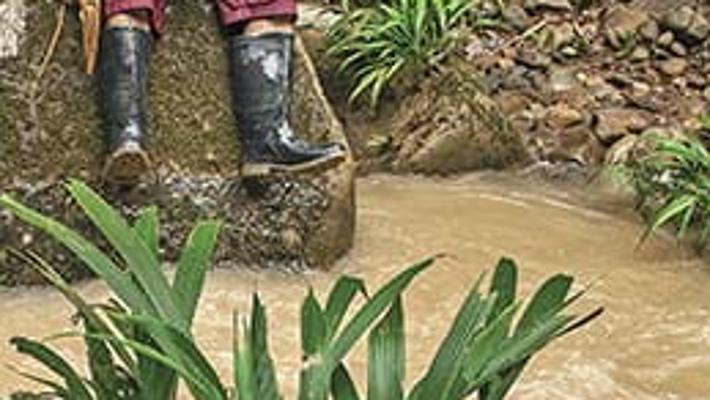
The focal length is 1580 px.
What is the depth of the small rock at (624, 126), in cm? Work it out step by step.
Opposite edges: (595, 135), (645, 113)
Real size ≈ 18.9 cm
Size in pixels = √((645 - 595)² + (135 - 113)²) = 55 px
Distance = focal length × real size / size in pixels = 1580 × 18.9 / 55 = 542.9 cm
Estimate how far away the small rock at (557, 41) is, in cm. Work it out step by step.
Opposite edges: (537, 39), (578, 39)
Real size ≈ 15.8 cm
Size in pixels = 578 - 537 = 41 px
Distance = focal length × real size / size in pixels = 1580 × 15.8 / 41 = 608.9 cm
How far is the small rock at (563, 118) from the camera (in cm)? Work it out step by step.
Opposite edges: (542, 119), (589, 119)
Real size ≈ 16.5 cm
Size in pixels = 589 - 542 = 47 px
Distance = focal length × real size / size in pixels = 1580 × 16.5 / 47 = 554.7 cm
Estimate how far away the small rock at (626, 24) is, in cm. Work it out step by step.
Opposite edges: (601, 25), (651, 25)
Real size ≈ 19.0 cm
Size in pixels = 651 - 601 = 50 px
Distance = focal length × real size / size in pixels = 1580 × 19.0 / 50 = 600.4 cm
